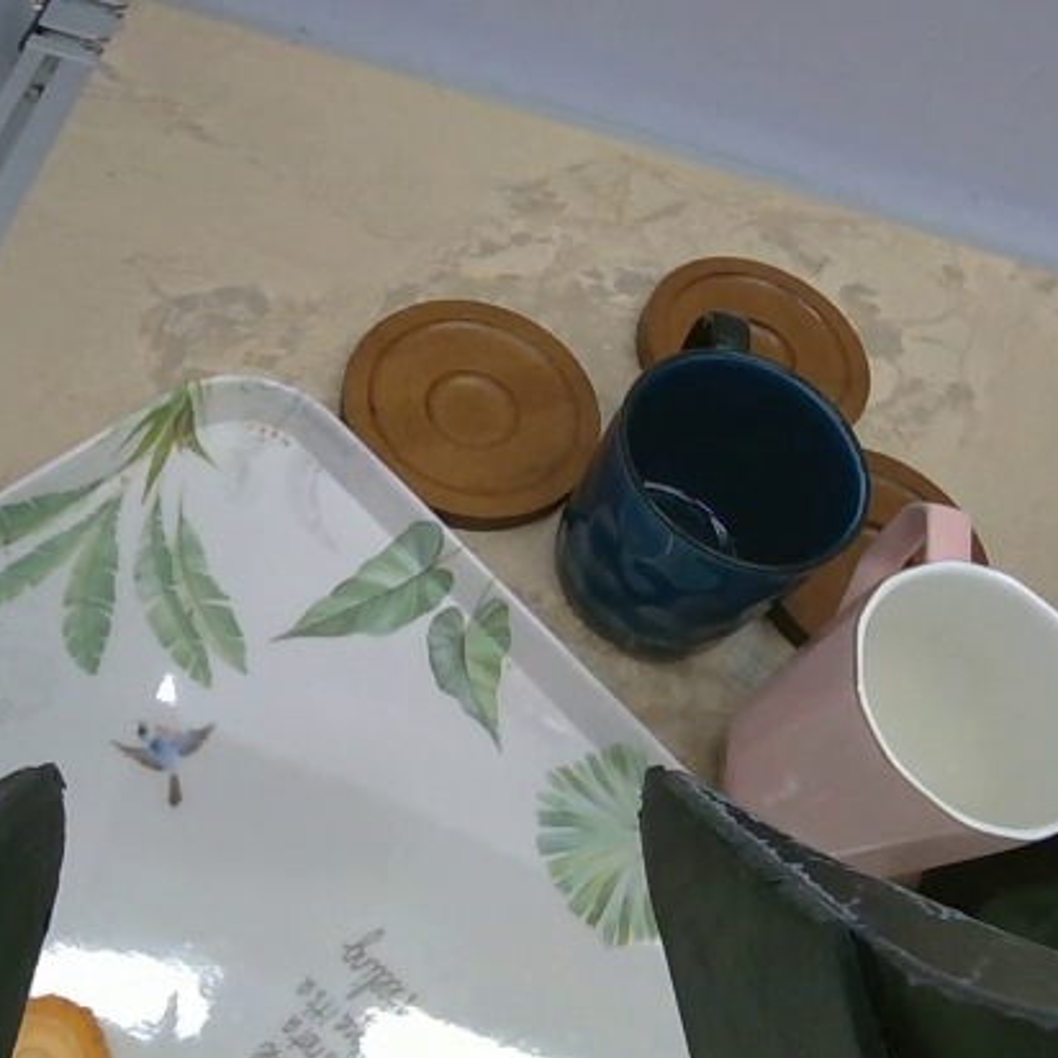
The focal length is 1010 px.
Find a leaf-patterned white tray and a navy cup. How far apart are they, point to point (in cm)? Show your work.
Leaf-patterned white tray: pixel (355, 925), depth ~ 32.5 cm
Navy cup: pixel (722, 489), depth ~ 39.2 cm
Offset across the image ~ 20.6 cm
Depth offset = 39.2 - 32.5 = 6.7 cm
Total distance = sqrt(offset across the image**2 + depth offset**2) = sqrt(20.6**2 + 6.7**2) = 21.7 cm
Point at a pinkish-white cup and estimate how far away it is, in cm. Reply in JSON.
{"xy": [938, 730], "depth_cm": 31.9}
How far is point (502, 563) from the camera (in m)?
0.399
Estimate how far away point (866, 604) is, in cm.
28.3
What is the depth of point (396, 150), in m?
0.485
